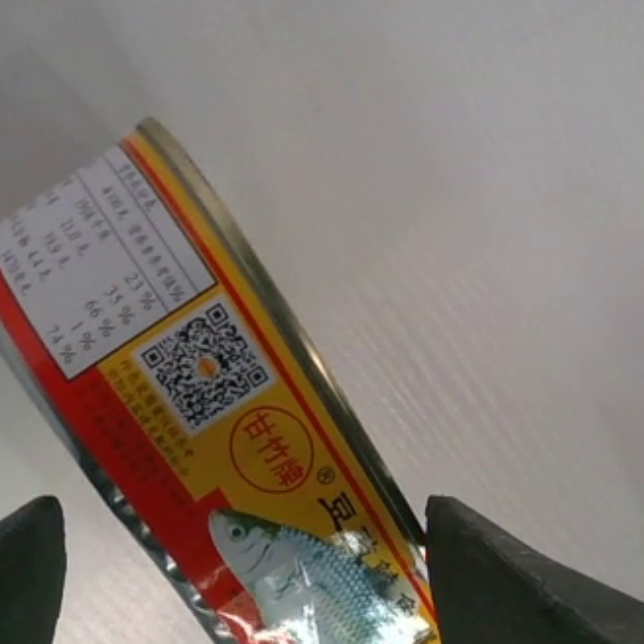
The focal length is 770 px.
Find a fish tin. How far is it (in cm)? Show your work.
Position in the image: (123, 292)
Edge pixels: (122, 519), (330, 376)
Apparent span = sqrt((330 - 122)**2 + (519 - 376)**2) = 252 px
Actual span ~ 4.4 cm
Depth = focal length * actual span / apparent span = 770 * 4.4 / 252 = 13.4 cm
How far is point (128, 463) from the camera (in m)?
0.131
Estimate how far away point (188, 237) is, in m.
0.128
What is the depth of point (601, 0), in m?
0.200
